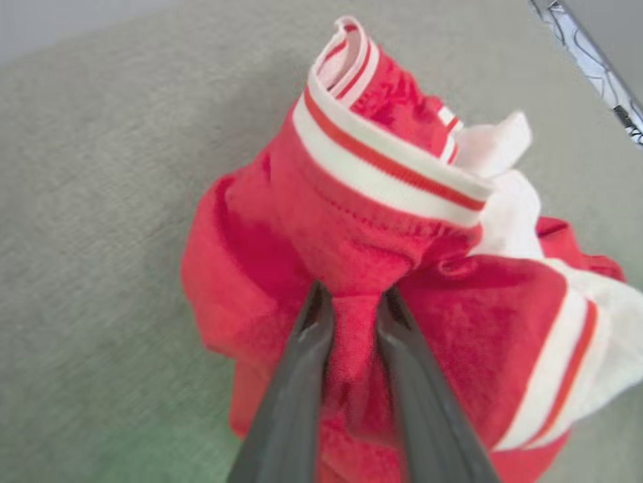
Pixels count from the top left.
Prompt: I need to know: is the surface at (173,465) over 2 inches from the camera?
Response: yep

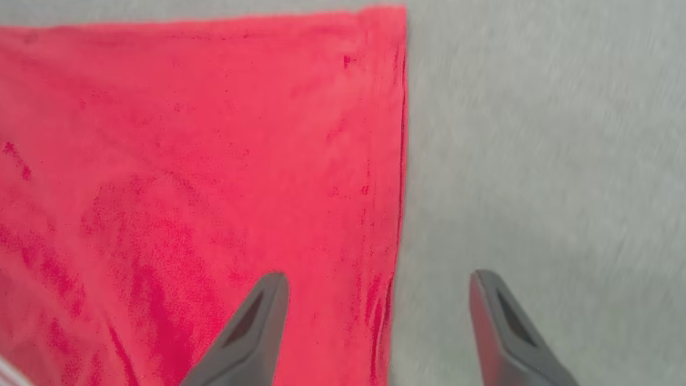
Prompt: I need to know: is the surface at (656,301) over 20 inches from the camera?
Response: nope

